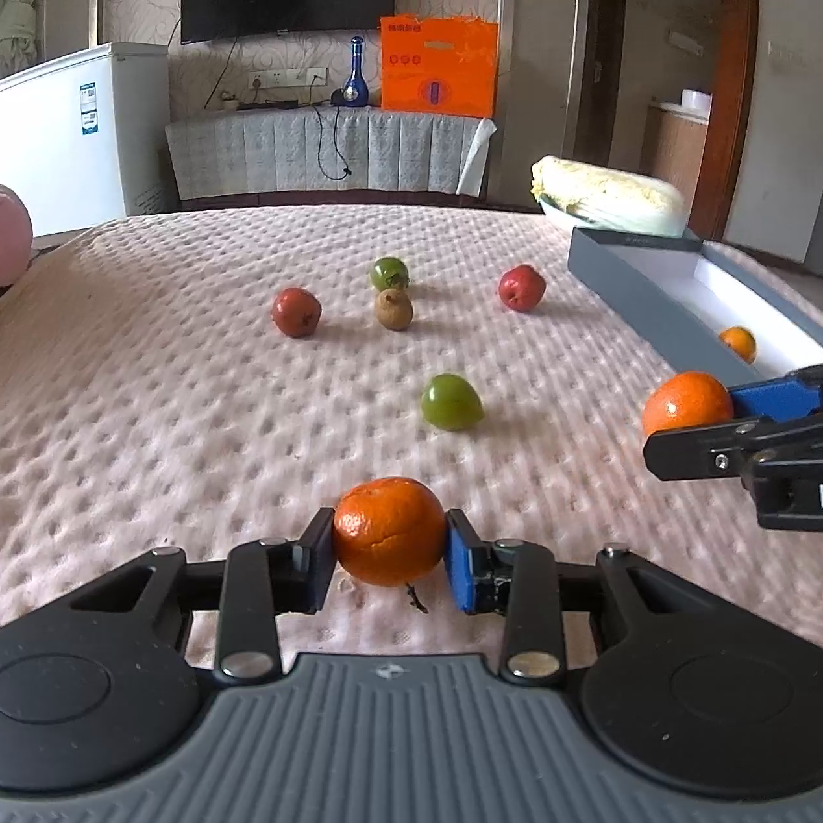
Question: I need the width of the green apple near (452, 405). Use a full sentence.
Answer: The breadth of the green apple near (452, 405) is about 3 cm.

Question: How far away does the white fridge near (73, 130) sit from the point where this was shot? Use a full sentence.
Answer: The photo places the white fridge near (73, 130) at a depth of 125 cm.

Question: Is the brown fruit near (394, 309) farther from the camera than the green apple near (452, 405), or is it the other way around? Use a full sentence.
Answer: Of the brown fruit near (394, 309) and the green apple near (452, 405), the one farther from the camera is the brown fruit.

